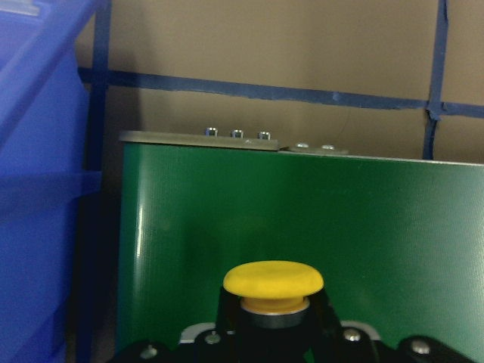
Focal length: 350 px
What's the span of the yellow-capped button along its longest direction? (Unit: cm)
Around 4.0 cm
